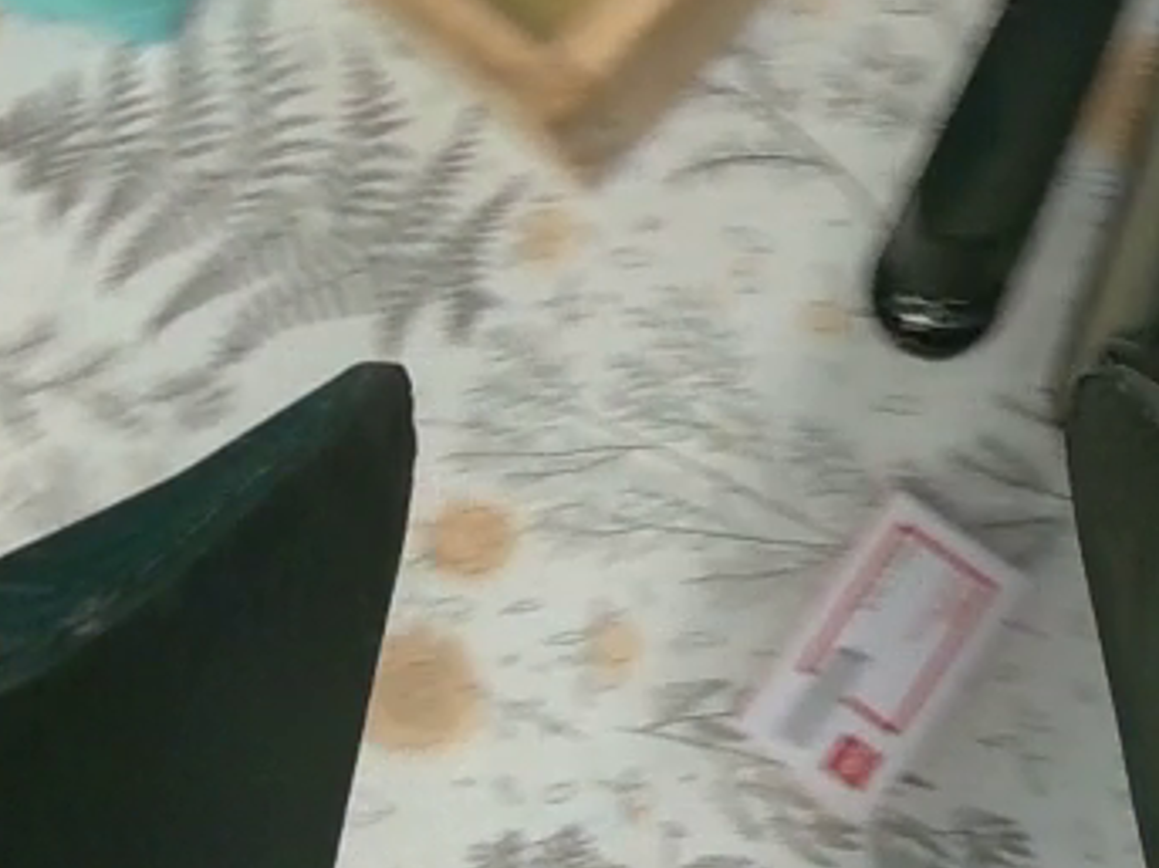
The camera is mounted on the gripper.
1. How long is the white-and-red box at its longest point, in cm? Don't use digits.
Seven centimetres.
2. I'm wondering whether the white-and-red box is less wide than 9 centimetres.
Yes.
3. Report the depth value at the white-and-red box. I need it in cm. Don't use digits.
Thirty-five centimetres.
